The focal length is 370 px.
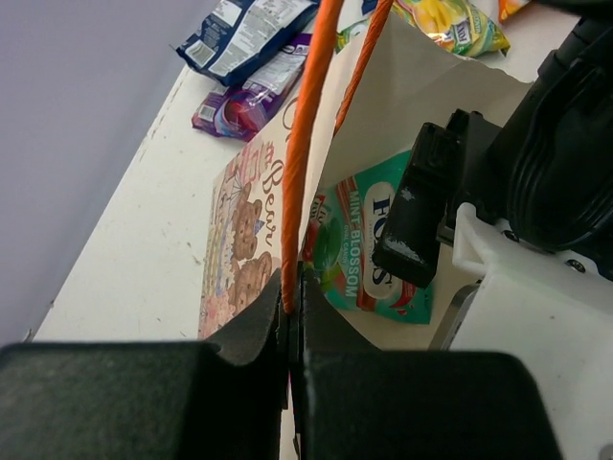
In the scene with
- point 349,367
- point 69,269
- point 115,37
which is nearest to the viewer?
point 349,367

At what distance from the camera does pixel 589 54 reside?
10.3 cm

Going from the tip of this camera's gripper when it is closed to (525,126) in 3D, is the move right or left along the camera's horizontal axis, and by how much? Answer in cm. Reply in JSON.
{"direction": "right", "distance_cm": 7.9}

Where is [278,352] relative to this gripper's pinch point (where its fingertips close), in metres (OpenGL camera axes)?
(-0.001, -0.006, 0.053)

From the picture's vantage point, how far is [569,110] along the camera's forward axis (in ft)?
0.364

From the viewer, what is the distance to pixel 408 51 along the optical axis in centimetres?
18.1

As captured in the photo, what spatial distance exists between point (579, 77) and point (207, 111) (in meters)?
0.473

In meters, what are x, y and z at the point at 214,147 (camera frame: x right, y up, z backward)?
(-0.140, 0.122, -0.530)

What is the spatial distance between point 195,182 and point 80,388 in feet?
1.720

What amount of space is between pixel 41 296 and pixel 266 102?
0.515 metres

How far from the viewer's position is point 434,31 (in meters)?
0.376

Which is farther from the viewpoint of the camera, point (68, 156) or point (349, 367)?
point (68, 156)

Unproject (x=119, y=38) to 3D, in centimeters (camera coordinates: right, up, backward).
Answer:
(-29.0, 29.1, -55.3)

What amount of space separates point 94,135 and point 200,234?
0.867ft

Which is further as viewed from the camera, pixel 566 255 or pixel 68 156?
pixel 68 156

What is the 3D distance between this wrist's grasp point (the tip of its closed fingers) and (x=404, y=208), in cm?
5.7

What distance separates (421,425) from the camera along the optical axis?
3.1 cm

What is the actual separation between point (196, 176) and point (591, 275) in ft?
1.628

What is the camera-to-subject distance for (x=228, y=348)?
0.077m

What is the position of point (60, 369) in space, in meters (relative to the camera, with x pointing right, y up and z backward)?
(-0.023, -0.012, -0.033)

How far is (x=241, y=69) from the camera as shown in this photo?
476 mm

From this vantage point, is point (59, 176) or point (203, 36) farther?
point (59, 176)

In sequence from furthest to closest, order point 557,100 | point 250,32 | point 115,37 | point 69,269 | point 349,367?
point 69,269 > point 115,37 > point 250,32 > point 557,100 > point 349,367

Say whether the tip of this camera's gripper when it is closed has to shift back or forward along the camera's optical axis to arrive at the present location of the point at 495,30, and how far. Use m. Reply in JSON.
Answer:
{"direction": "forward", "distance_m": 0.211}

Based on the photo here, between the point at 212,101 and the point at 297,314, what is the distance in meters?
0.467

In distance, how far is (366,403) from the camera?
3.2 centimetres

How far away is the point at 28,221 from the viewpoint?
22.42 inches
